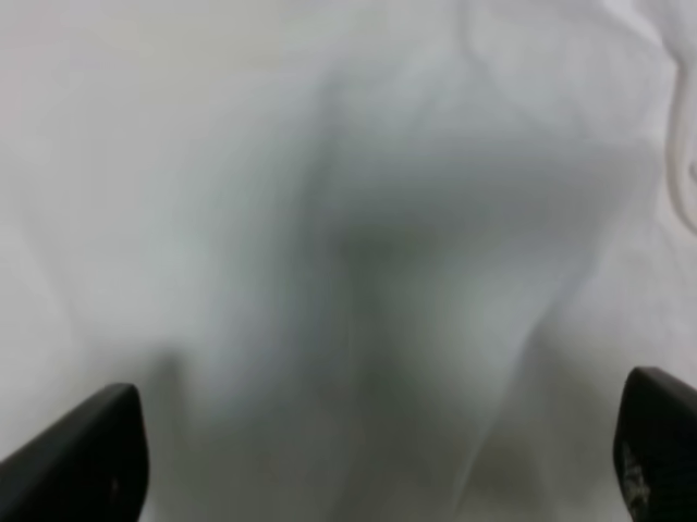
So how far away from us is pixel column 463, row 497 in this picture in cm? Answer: 21 centimeters.
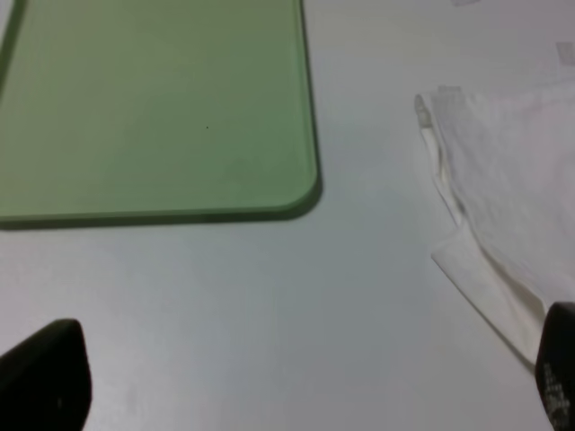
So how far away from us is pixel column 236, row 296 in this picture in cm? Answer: 38 centimeters.
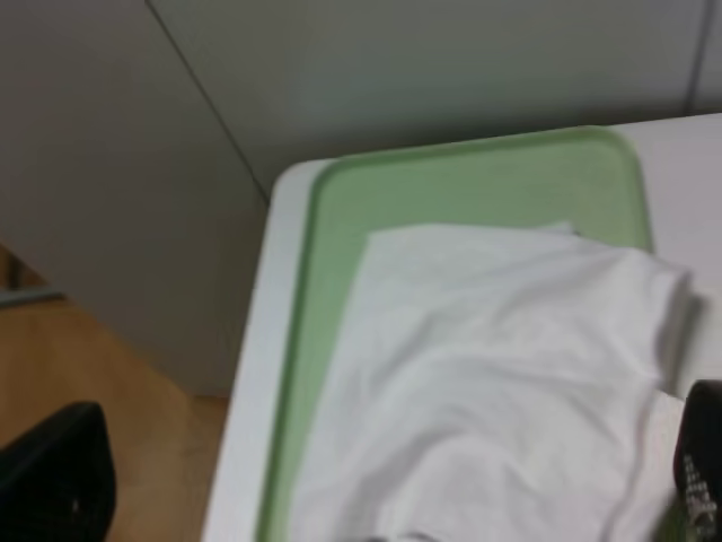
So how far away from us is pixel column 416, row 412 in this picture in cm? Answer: 48 centimeters.
